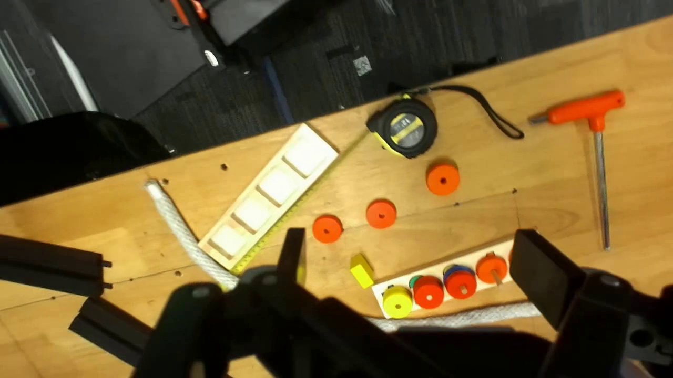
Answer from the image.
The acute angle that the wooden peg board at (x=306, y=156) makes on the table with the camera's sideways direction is 48 deg.
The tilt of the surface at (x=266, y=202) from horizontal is 2 deg.
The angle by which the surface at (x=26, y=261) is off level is 19 deg.
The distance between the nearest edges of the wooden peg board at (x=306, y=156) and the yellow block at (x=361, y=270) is 0.10 metres.
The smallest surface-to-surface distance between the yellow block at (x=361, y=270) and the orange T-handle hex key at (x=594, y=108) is 0.25 metres.
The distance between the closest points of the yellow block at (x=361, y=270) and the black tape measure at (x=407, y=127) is 0.15 metres.
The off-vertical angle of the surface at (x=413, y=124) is 86 deg.
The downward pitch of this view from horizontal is 70 deg.
